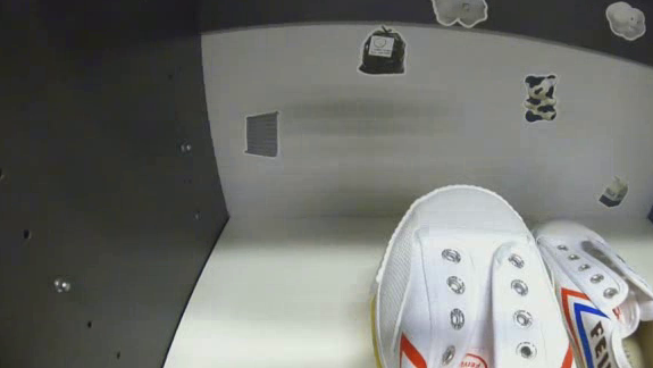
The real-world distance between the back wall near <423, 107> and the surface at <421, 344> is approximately 23.8 cm.
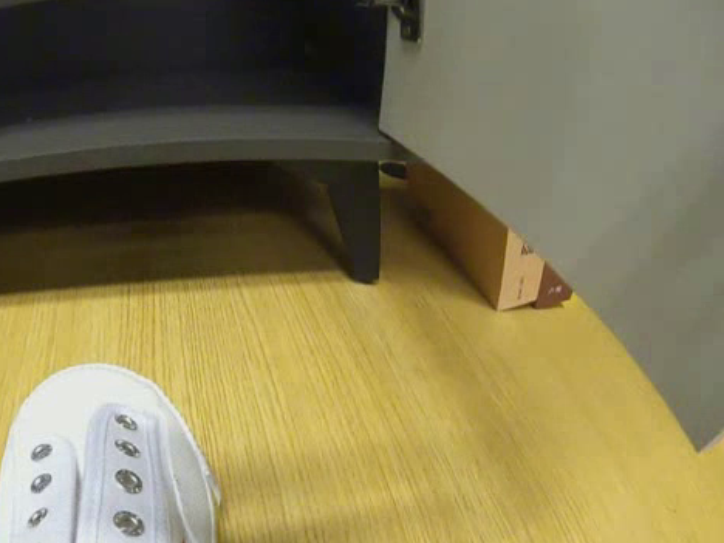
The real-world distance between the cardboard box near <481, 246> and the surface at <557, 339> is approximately 10.1 cm.
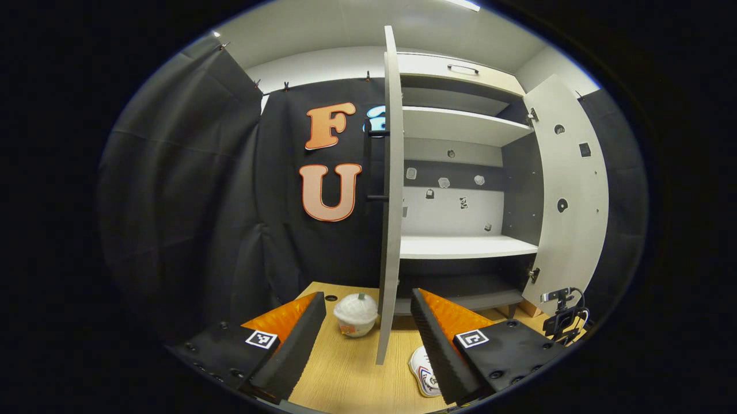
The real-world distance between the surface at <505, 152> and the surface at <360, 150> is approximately 67.1 cm.
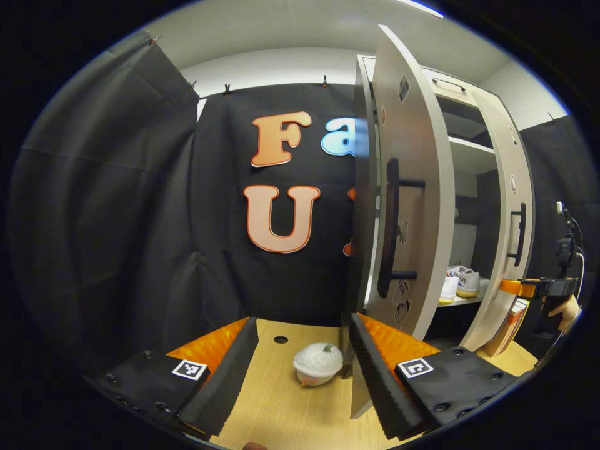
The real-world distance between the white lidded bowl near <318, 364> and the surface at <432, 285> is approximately 45.3 cm.
